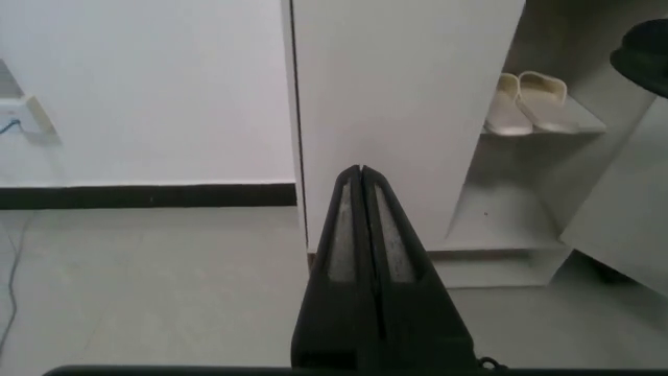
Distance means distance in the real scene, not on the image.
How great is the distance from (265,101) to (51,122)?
40.0 centimetres

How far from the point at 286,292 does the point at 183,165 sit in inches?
13.16

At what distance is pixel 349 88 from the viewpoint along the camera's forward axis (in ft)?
1.130

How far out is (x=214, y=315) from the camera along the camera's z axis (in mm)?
587

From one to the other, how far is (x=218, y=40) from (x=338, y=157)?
1.008 feet

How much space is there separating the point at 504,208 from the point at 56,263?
856mm

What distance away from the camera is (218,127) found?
2.114 feet

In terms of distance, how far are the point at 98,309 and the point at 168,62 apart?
0.446m

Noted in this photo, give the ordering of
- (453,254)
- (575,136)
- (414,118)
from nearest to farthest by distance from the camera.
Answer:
(414,118)
(575,136)
(453,254)

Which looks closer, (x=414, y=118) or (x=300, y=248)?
(x=414, y=118)

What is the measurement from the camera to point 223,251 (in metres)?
0.683

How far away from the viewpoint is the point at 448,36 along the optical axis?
1.043ft

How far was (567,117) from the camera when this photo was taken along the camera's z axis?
465mm

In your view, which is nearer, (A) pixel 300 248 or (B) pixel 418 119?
(B) pixel 418 119

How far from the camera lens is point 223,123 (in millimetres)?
640

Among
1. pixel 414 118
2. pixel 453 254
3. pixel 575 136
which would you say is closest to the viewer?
pixel 414 118

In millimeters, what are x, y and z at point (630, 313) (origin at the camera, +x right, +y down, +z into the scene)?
(526, 215, 599)

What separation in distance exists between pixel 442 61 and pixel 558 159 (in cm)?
36.8

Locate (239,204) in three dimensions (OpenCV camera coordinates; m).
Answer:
(-0.206, 0.026, 0.756)

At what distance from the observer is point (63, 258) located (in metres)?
0.674

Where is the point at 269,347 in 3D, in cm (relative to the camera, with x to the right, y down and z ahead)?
(-10.2, 24.9, 54.8)

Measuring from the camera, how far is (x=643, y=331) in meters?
0.576

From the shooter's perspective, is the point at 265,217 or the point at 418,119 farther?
the point at 265,217
